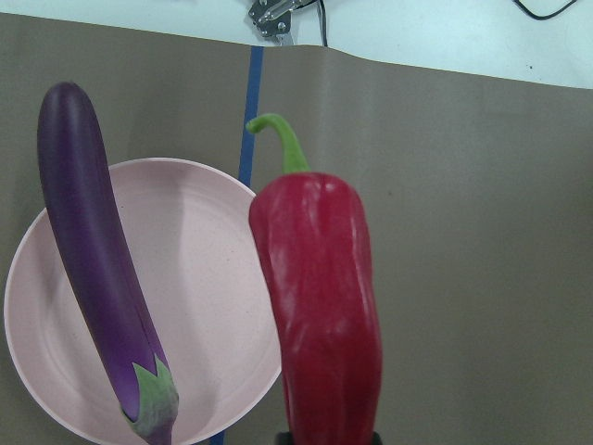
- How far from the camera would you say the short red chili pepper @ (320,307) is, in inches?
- 4.4 in
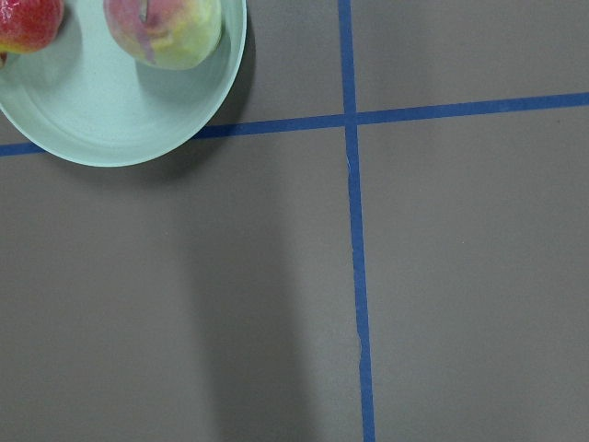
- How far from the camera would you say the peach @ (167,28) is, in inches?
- 11.5 in
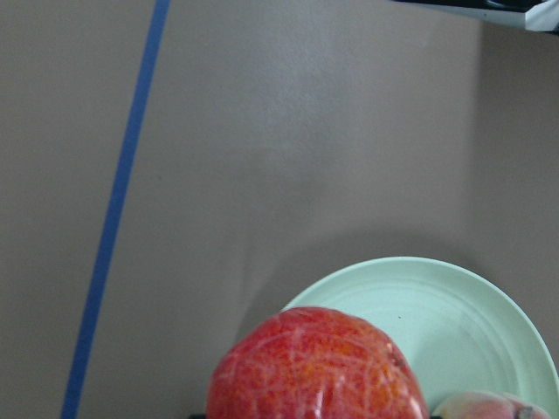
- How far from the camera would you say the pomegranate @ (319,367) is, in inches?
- 7.1 in
